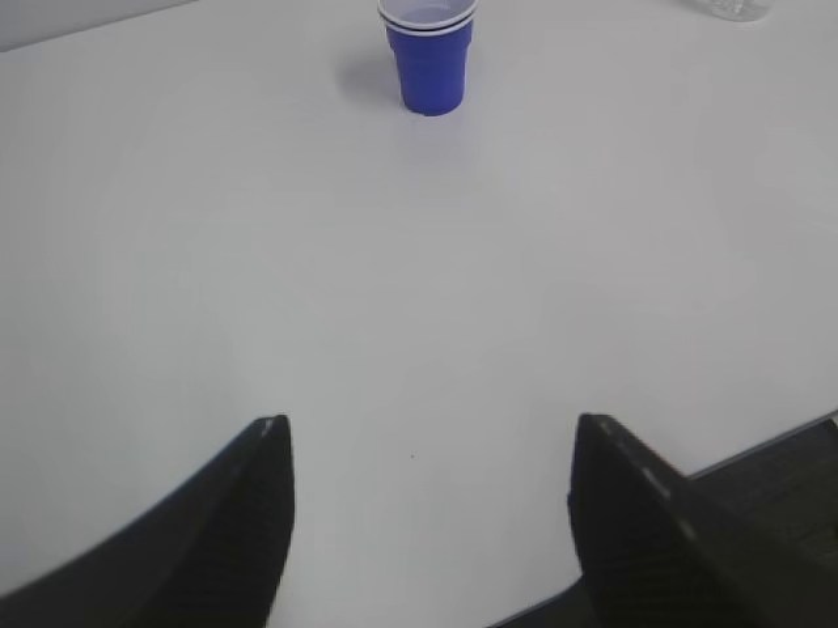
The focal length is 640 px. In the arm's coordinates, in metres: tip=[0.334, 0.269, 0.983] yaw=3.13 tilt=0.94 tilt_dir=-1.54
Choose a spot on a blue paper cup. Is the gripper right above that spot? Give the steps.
Blue paper cup: pixel (431, 59)
Going straight down, the gripper lands at: (444, 617)
Offset right in the image ≈ -0.006 m
Offset up in the image ≈ 0.358 m
Image right, in the arm's axes = (cos(yaw), sin(yaw)) = (cos(3.13), sin(3.13)) = (-1.000, 0.012)
Image up, in the arm's axes = (-sin(yaw), cos(yaw)) = (-0.012, -1.000)
Move = offset right × image right + offset up × image up = -0.006 × (-1.000, 0.012) + 0.358 × (-0.012, -1.000) = (0.002, -0.358) m
New position = tip + move = (0.334, 0.269) + (0.002, -0.358) = (0.336, -0.089) m
Distance to move = √(0.002² + (-0.358)²) = 0.358 m
Lined up (within 0.02 m)? 0.358 ≥ 0.02, so no
